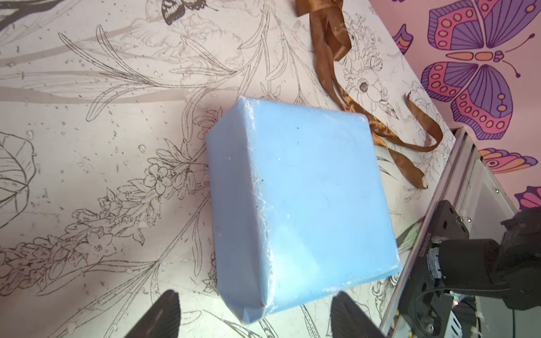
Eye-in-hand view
From the viewpoint of this photo, the brown ribbon @ [318, 51] is 335 mm away.
The distance from the camera to the point at [311, 47] is 347 mm.
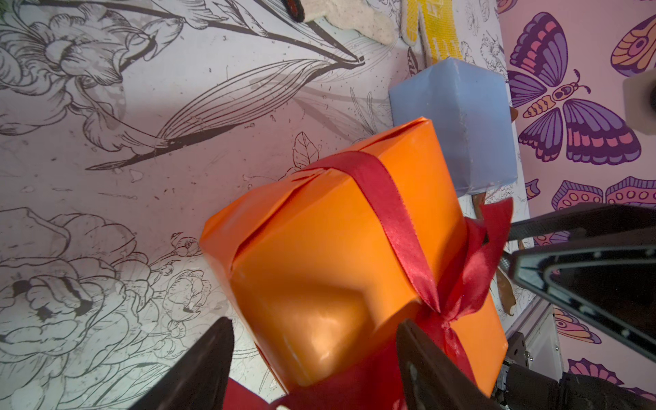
From the viewpoint of this photo, the light blue gift box @ [458, 124] is 232 mm away.
The distance from the camera to the point at [149, 79] is 161 mm.
